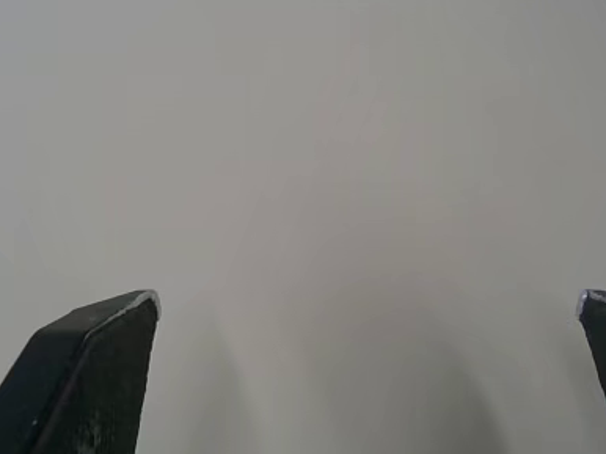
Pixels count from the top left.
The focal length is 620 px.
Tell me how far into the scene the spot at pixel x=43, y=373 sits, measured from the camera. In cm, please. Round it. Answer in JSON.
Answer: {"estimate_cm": 7}
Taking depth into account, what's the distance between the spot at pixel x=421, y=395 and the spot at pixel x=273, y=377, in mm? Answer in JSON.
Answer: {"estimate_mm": 31}
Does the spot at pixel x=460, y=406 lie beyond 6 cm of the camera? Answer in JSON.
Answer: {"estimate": true}
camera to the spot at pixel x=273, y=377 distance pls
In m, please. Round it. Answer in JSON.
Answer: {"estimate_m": 0.13}
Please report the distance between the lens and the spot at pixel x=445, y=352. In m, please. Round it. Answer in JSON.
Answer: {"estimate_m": 0.13}
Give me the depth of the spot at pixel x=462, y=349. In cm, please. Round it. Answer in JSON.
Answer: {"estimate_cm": 13}
